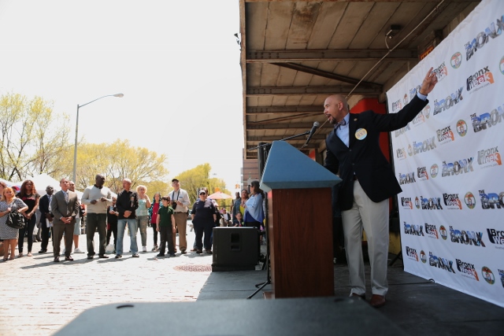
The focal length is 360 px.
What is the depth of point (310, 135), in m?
3.730
